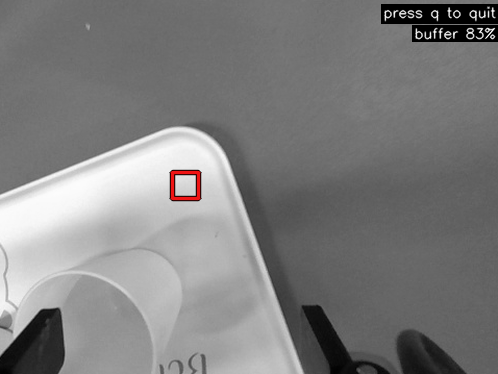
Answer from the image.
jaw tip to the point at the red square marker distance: 0.11 m.
